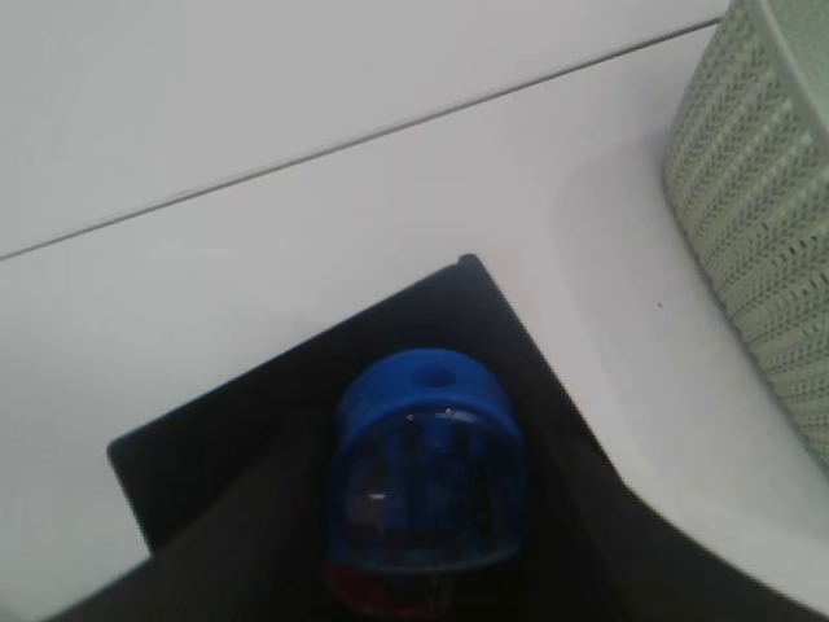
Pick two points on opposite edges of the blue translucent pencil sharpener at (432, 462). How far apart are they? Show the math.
Physical size: about 3.1 cm
Endpoints: (333, 462), (526, 462)
Size in pixels = 526 - 333 = 193 px
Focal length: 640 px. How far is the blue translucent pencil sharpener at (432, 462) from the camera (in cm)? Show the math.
Distance = focal length * physical size / size in pixels = 640 * 3.1 / 193 = 10.3 cm
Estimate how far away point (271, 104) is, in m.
0.246
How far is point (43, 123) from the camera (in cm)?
23.4
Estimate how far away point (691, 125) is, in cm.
22.5
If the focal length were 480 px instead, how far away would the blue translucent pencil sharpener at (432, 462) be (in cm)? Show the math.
Distance = focal length * physical size / size in pixels = 480 * 3.1 / 193 = 7.7 cm
